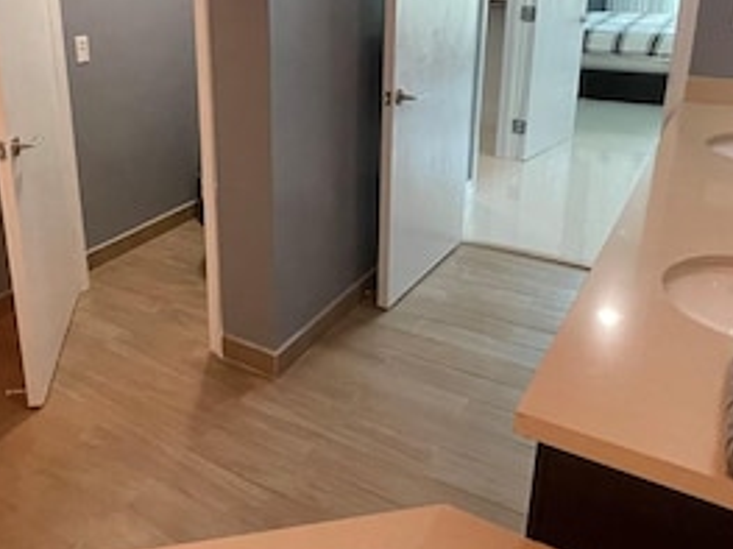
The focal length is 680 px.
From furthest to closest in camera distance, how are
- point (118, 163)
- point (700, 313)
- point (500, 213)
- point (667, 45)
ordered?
1. point (667, 45)
2. point (500, 213)
3. point (118, 163)
4. point (700, 313)

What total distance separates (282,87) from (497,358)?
125 centimetres

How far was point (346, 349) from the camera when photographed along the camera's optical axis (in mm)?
2648

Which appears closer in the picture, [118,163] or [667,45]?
[118,163]

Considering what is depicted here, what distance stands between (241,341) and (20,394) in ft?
2.56

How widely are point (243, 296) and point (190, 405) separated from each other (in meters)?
0.40

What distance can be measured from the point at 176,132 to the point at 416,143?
134cm

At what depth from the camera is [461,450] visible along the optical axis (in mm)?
2233

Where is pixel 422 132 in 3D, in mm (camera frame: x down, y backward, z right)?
(-606, -2824, 200)

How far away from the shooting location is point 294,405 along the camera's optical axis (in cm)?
236

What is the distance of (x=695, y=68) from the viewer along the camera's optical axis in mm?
2827

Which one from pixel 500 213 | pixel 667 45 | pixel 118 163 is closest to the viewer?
pixel 118 163

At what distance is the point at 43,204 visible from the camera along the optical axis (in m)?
2.26

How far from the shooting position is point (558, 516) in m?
1.06

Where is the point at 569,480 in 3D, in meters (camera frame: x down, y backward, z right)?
(0.25, -1.03, 0.25)

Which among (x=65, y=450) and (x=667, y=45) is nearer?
(x=65, y=450)

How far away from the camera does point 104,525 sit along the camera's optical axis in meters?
1.85

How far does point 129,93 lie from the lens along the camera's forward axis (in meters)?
3.03

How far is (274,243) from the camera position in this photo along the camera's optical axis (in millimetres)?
2285

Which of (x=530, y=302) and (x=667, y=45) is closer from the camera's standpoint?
(x=530, y=302)

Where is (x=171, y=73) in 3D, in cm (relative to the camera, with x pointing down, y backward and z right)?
(-103, -324, -101)

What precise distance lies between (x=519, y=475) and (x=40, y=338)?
1.53m

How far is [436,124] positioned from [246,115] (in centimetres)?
107
